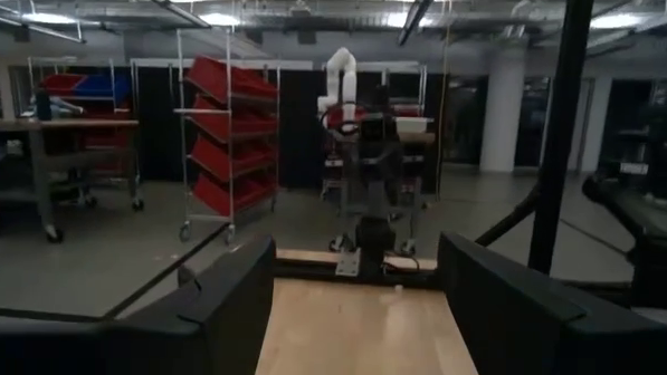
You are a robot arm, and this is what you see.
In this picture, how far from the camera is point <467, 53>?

216in

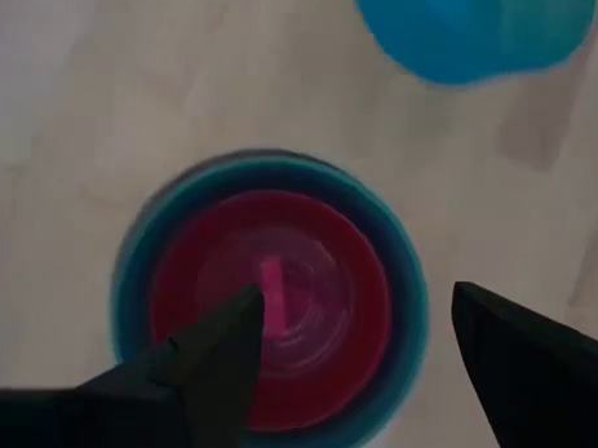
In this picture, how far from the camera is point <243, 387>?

3in

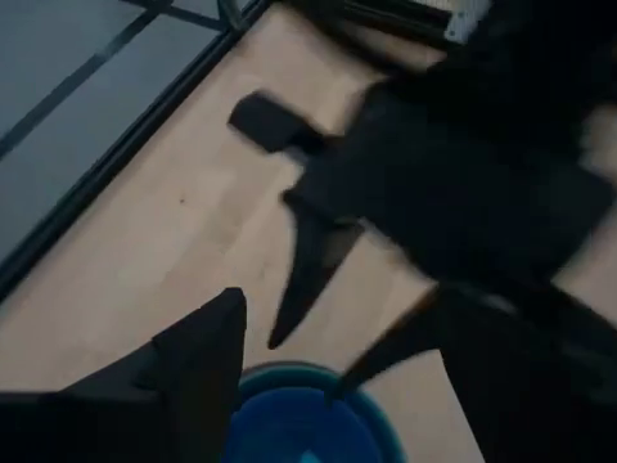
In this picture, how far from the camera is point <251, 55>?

24in

